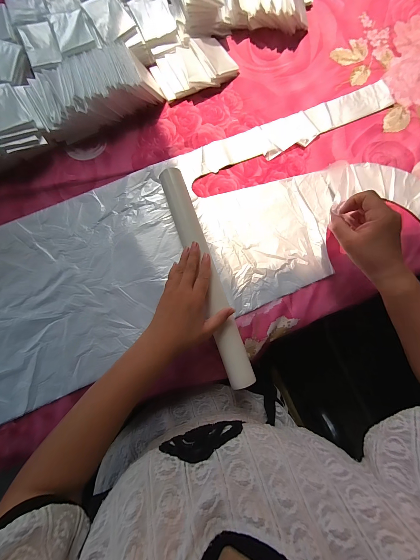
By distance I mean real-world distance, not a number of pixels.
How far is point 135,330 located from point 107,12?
0.56 metres

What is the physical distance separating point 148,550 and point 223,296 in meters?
0.27

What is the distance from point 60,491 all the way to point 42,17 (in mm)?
713

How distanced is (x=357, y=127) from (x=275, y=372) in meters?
0.53

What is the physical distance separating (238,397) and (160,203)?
366 millimetres

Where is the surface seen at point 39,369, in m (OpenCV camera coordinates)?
(-0.267, 0.141, 0.363)

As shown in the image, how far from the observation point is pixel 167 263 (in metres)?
0.40

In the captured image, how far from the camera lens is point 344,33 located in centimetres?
46.1

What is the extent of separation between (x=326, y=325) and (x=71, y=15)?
112.3 cm

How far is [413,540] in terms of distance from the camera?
16.5 centimetres

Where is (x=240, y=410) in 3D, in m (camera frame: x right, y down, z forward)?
(0.049, 0.214, 0.380)

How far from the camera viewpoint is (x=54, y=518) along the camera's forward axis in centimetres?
20.9

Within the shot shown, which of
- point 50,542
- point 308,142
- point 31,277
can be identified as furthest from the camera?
point 308,142

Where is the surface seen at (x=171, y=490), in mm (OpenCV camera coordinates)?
(-36, 196, 216)

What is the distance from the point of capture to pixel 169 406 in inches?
15.56

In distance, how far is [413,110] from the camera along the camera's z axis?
43.8 centimetres

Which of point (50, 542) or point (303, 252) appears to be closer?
point (50, 542)

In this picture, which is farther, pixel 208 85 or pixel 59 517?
pixel 208 85

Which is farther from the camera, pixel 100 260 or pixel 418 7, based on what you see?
pixel 418 7

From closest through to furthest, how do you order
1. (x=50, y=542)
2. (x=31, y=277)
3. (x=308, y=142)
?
(x=50, y=542)
(x=31, y=277)
(x=308, y=142)

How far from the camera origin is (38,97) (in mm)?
393

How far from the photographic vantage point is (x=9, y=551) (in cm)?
18.4

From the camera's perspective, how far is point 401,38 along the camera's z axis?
459 millimetres
